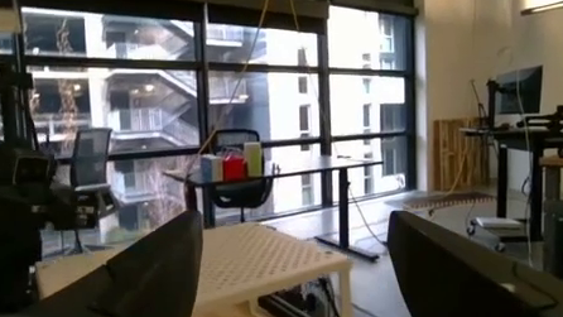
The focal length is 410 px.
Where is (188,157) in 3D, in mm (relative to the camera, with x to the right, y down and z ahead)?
(-881, -13, 3854)

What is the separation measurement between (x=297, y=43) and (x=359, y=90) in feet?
3.394

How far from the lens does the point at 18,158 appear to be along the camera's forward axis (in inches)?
21.65

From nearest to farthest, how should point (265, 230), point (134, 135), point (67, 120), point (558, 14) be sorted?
point (265, 230) → point (67, 120) → point (134, 135) → point (558, 14)

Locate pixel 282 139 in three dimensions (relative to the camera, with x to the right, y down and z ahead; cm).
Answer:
(0.4, -20.8, 447.4)

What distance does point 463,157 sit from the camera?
5.739 m

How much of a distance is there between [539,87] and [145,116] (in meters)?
3.235

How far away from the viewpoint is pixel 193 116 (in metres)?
3.863

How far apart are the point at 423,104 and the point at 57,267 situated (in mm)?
5381

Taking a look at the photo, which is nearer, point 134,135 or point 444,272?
point 444,272

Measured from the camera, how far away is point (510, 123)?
3.473 meters

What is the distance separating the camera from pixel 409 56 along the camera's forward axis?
541.4 centimetres

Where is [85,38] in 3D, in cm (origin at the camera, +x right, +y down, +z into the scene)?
(-162.7, -99.5, 330.6)

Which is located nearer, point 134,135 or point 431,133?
point 134,135

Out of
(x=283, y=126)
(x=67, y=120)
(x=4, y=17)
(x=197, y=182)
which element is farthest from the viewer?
(x=283, y=126)

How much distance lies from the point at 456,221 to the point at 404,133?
1.631 metres

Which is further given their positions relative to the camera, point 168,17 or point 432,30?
point 432,30

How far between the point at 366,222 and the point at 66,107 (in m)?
3.062

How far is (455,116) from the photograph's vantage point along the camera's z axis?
5603mm

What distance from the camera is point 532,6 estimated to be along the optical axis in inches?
197.46

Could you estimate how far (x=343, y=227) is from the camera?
3683mm

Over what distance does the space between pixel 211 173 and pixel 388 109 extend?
342.9 centimetres

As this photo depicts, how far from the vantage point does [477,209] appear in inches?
180.70
